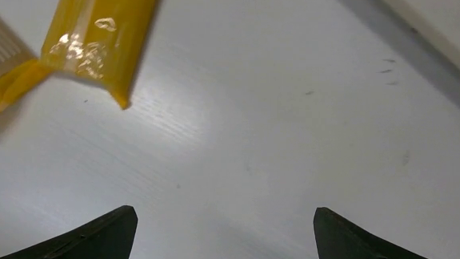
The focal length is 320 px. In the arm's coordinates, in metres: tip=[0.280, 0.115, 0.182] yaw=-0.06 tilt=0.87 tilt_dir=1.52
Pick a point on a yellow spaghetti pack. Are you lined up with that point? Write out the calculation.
Yellow spaghetti pack: pixel (102, 21)
Spot straight below the gripper: (231, 192)
Error right in the picture: about -0.122 m
Error up in the picture: about 0.161 m
Picture right, in the arm's axes = (cos(yaw), sin(yaw)) = (cos(-0.06), sin(-0.06)) = (0.998, -0.060)
Picture up, in the arm's axes = (-sin(yaw), cos(yaw)) = (0.060, 0.998)
Move = error right * picture right + error up * picture up = -0.122 * (0.998, -0.060) + 0.161 * (0.060, 0.998) = (-0.112, 0.168) m
Target = tip + move = (0.280, 0.115) + (-0.112, 0.168) = (0.168, 0.283) m
Distance to move = sqrt((-0.112)^2 + 0.168^2) = 0.202 m
Lined up (within 0.02 m)? 0.202 >= 0.02, so no
